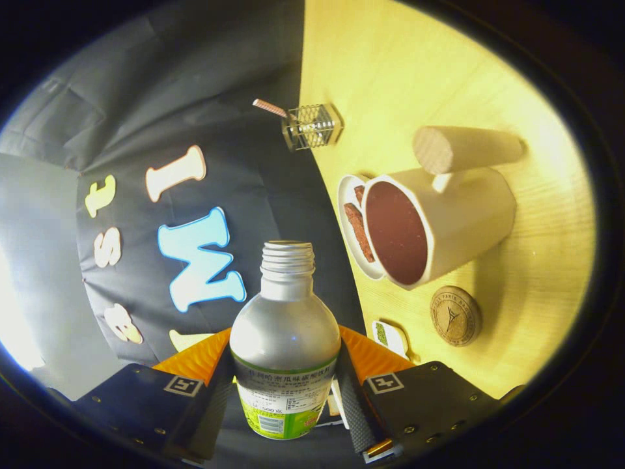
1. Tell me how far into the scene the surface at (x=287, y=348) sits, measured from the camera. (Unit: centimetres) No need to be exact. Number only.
9
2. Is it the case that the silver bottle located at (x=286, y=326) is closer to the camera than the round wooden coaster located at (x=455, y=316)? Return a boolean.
True
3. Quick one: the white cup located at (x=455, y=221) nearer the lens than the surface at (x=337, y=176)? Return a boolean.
True
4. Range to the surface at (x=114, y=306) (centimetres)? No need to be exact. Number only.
59
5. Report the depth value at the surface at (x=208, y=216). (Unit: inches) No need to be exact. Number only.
25
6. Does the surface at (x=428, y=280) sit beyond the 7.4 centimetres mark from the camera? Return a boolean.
True
